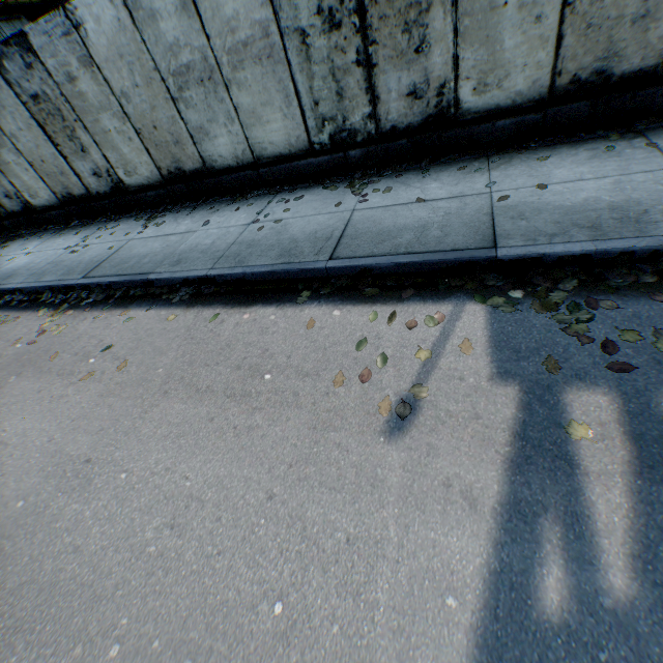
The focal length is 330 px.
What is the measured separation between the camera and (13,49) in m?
6.25

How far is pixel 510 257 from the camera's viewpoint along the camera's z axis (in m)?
3.33

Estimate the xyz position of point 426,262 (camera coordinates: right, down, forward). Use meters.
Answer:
(1.04, -0.76, 3.64)

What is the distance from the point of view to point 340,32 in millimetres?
4773

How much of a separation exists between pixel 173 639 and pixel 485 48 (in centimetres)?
684

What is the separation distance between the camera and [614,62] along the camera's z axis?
424 centimetres

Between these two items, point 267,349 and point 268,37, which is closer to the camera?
point 267,349

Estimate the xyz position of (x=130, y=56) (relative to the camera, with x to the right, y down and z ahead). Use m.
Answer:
(-3.51, -4.80, 5.78)

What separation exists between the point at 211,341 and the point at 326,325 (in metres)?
1.41

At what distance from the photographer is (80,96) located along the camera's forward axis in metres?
6.56

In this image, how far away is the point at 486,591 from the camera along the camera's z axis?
5.61 ft

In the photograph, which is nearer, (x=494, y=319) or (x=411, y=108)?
(x=494, y=319)

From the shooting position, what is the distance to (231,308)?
4305mm

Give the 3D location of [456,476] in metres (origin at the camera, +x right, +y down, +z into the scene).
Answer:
(0.81, 0.93, 2.14)

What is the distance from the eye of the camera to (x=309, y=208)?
18.1ft

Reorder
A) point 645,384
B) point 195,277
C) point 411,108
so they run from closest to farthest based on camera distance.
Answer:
1. point 645,384
2. point 195,277
3. point 411,108

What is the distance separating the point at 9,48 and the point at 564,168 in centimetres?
984

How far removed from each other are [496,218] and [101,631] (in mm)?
4924

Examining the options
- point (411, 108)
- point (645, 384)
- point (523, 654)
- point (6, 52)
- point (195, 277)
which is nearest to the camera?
point (523, 654)

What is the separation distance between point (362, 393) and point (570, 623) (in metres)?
1.74

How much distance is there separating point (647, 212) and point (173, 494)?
16.3 feet

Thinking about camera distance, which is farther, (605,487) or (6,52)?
(6,52)

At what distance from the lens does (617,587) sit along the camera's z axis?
160 cm
